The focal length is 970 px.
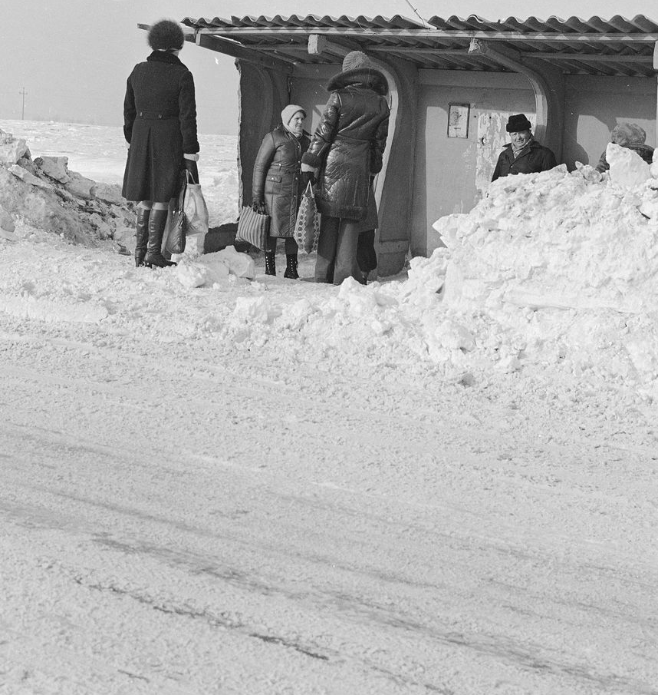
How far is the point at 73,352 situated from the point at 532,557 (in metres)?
3.28

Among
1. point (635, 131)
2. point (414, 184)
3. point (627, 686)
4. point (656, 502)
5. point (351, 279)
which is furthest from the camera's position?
point (414, 184)

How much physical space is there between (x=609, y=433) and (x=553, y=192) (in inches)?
111

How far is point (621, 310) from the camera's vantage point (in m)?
5.90

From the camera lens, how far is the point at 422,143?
1026 centimetres

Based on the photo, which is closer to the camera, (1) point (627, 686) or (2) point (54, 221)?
(1) point (627, 686)

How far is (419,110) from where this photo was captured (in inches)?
403

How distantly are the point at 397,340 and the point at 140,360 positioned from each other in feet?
4.99

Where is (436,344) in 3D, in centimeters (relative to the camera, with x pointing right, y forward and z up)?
(64, 575, 2)

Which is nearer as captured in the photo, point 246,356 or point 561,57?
point 246,356

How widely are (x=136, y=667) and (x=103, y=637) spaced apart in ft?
0.62

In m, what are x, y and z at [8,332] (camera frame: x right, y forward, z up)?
(-2.02, 6.21, 0.10)

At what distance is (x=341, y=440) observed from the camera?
4.56 m

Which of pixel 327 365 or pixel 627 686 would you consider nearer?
pixel 627 686

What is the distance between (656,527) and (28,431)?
2.80m

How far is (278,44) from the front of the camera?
10.1 metres

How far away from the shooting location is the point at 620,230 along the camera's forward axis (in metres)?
6.31

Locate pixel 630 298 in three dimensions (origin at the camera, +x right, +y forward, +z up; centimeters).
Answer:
(186, 593, 30)

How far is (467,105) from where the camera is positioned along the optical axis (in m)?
9.99

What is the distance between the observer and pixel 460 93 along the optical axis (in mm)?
10013

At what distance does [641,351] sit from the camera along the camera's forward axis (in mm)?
5420

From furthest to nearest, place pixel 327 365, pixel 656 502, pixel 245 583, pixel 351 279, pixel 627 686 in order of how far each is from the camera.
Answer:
pixel 351 279, pixel 327 365, pixel 656 502, pixel 245 583, pixel 627 686

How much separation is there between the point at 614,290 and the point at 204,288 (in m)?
2.93
